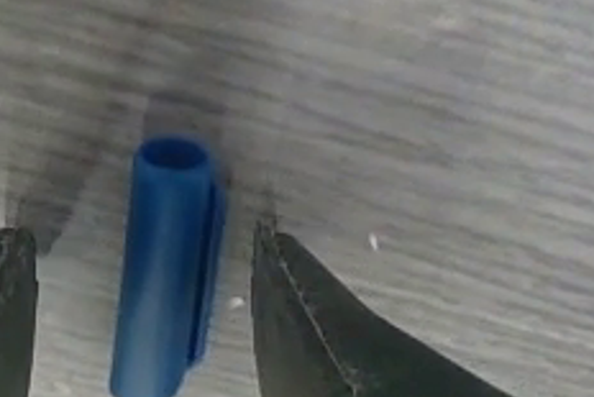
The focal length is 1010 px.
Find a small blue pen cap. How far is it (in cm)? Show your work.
Position in the image: (177, 201)
Edges: (124, 266), (216, 276)
Span in pixels = √((216 − 124)² + (276 − 266)²) = 93 px
Physical span ≈ 1.4 cm
Depth = focal length × physical span / span in pixels = 1010 × 1.4 / 93 = 15.2 cm
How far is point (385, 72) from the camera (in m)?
0.139
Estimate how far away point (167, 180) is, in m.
0.139
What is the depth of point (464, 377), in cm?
8.8
